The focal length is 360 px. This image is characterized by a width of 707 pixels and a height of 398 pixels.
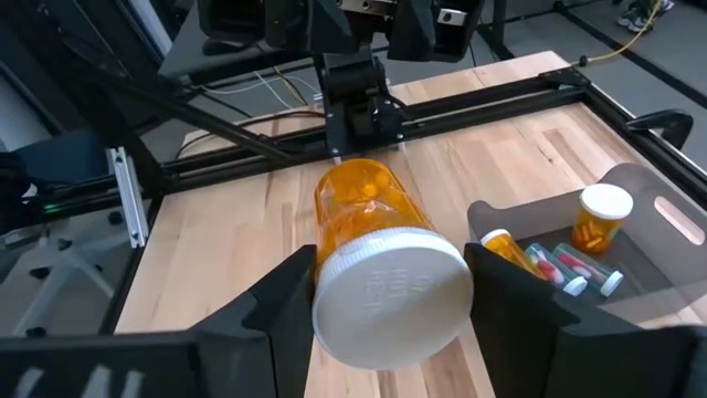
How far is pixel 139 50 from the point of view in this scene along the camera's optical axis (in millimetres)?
2665

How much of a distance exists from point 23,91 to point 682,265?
301.4 centimetres

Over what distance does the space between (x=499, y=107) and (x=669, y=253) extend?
1.086 ft

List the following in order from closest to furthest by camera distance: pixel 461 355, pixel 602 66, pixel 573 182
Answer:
pixel 461 355
pixel 573 182
pixel 602 66

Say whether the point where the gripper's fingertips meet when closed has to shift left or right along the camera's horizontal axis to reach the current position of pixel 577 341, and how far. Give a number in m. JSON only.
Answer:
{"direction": "right", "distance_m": 0.024}

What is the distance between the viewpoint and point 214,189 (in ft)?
1.989

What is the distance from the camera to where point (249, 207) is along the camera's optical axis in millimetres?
560

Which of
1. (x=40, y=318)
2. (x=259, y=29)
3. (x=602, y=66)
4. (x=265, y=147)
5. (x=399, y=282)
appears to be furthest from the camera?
(x=602, y=66)

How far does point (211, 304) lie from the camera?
1.464 feet

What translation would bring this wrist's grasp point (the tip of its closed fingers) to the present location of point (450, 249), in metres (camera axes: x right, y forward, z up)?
(0.012, -0.019, 0.006)

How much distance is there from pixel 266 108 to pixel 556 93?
0.564 metres

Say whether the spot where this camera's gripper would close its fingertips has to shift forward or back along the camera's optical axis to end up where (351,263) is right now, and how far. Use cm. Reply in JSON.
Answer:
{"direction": "back", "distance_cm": 2.3}

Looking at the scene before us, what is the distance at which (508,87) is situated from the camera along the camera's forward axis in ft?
2.061

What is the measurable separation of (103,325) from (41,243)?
3.756 feet

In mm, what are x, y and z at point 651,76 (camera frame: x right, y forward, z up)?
(1651, 2017, 693)

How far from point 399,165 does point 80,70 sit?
45.2cm

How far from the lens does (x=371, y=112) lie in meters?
0.576

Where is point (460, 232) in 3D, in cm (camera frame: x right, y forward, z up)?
(12.6, 45.6, -4.4)

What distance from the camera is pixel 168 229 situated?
21.91 inches

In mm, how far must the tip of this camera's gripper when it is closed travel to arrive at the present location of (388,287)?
19

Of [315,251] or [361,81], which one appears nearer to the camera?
[315,251]

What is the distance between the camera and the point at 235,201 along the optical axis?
0.574 meters

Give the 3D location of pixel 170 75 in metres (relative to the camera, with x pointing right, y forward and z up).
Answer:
(-0.446, 0.829, 0.287)

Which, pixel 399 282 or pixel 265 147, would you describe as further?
pixel 265 147

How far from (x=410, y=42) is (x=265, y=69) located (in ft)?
2.518

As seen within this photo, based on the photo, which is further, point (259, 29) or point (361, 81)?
point (361, 81)

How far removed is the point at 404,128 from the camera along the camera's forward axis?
23.59 inches
